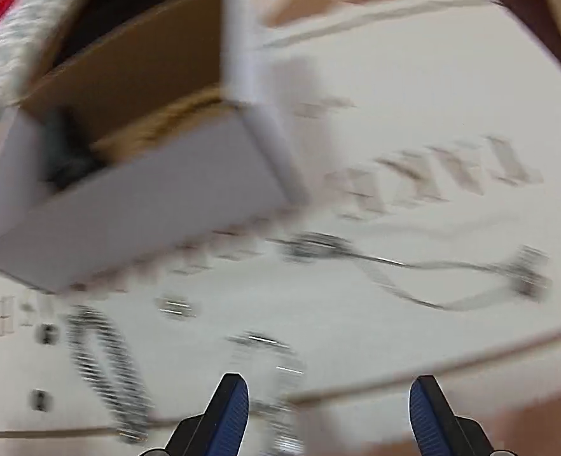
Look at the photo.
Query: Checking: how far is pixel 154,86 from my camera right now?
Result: I'd estimate 24.4 cm.
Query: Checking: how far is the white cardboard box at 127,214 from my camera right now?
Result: I'd estimate 16.7 cm.
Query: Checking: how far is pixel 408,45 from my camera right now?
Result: I'd estimate 21.9 cm.
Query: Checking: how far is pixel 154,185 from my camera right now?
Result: I'd estimate 15.4 cm.
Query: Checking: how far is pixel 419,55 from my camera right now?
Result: I'd estimate 21.3 cm.
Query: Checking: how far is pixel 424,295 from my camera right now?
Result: I'd estimate 15.3 cm.
